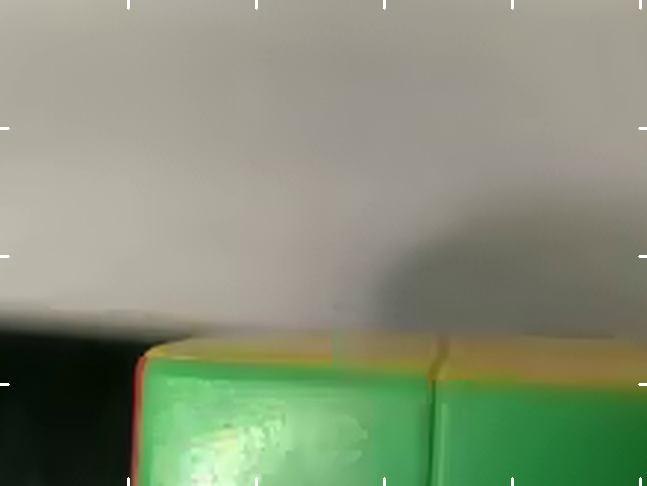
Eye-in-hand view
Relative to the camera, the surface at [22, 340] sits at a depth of 26.7 centimetres.
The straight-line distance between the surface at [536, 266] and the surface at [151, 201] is 7.4 centimetres.
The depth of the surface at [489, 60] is 19.7 centimetres.
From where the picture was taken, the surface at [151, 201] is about 18.6 centimetres away.
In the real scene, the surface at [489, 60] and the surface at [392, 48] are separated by 2.0 centimetres, point to point.
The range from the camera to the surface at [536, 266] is 18.4 centimetres.
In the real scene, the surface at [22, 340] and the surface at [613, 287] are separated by 16.2 centimetres, point to point.
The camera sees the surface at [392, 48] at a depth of 19.7 centimetres.
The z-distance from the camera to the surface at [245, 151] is 18.9 centimetres.
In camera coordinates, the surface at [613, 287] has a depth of 18.3 centimetres.
